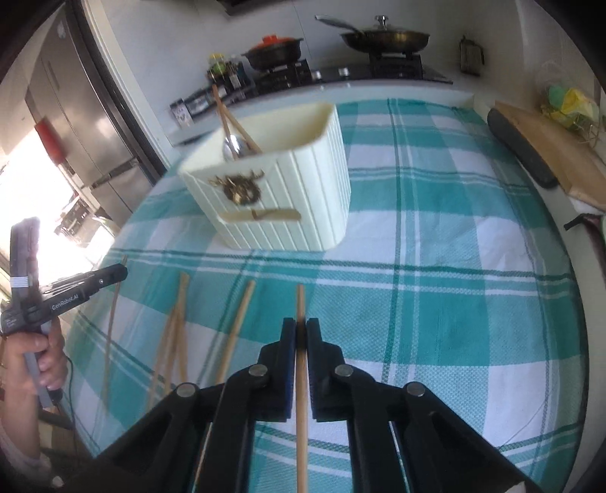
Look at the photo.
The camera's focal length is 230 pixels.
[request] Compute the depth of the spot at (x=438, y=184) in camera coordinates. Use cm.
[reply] 26.7 cm
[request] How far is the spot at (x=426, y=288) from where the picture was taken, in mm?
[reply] 197 mm
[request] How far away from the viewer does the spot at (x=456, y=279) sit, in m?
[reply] 0.191 m
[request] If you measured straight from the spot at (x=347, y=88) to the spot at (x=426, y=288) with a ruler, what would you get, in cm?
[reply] 55.0 cm
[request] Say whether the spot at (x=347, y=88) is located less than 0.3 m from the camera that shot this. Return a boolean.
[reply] false
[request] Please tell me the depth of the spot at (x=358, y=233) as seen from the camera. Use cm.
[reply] 25.6 cm
